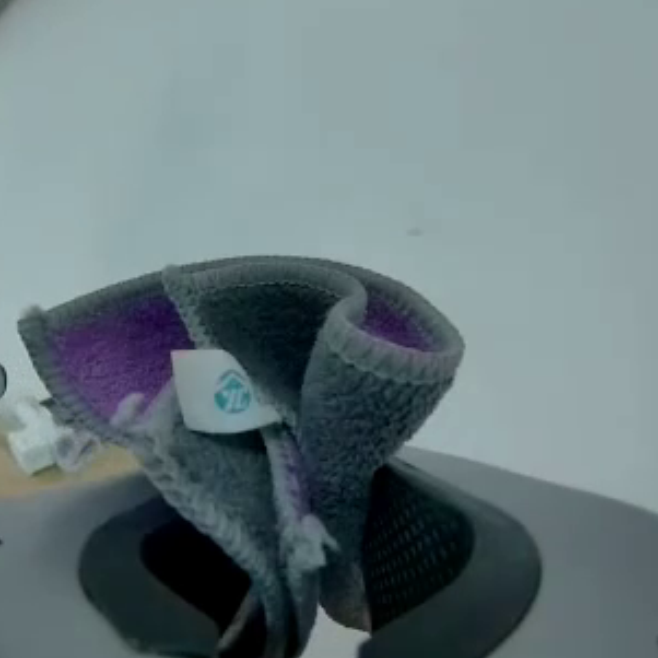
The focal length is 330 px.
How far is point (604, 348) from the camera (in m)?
0.367
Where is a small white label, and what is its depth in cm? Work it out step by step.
Location: (217, 390)
Edge pixels: (222, 350), (230, 433)
Size in pixels = √((230 - 222)² + (433 - 350)²) = 83 px
Actual size ≈ 1.9 cm
Depth = focal length · actual size / size in pixels = 330 · 1.9 / 83 = 7.6 cm
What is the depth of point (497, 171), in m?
0.417
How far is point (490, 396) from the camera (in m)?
0.427
